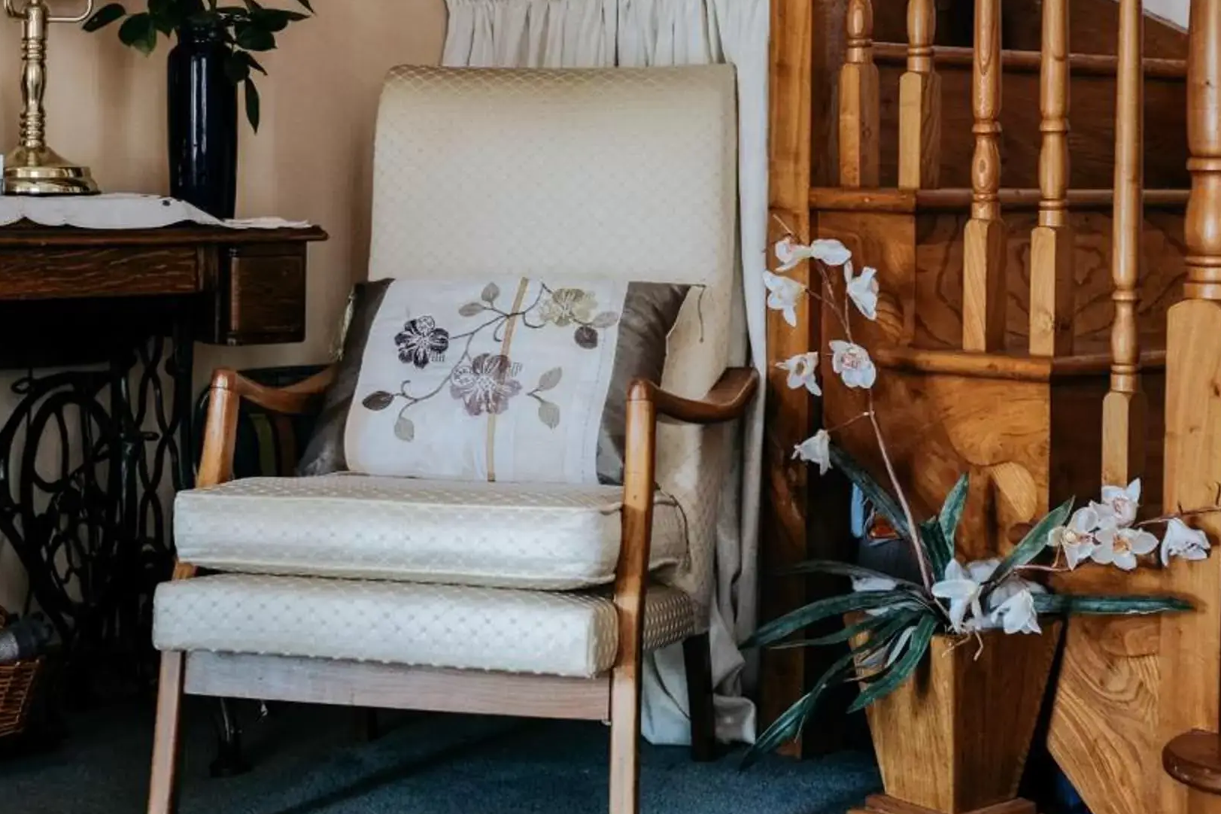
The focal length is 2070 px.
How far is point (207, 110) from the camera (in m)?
3.082
